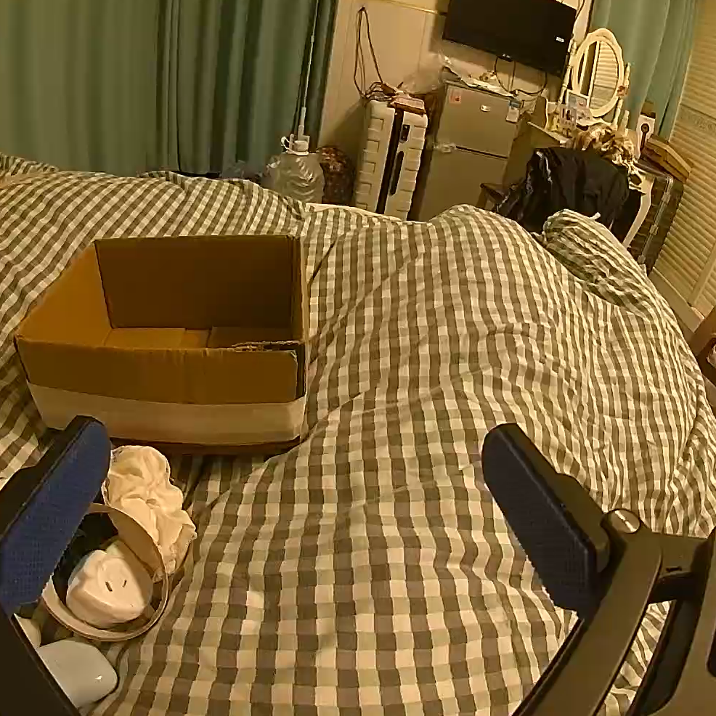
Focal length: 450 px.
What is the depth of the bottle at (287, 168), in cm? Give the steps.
Real size ~ 23.8 cm
Edges: (266, 168), (321, 168)
Size in the image = 321 - 266 = 55 px
Depth = focal length * real size / size in the image = 450 * 23.8 / 55 = 194.7 cm
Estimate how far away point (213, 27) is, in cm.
208.9
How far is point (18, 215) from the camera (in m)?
0.47
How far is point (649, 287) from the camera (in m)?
0.52
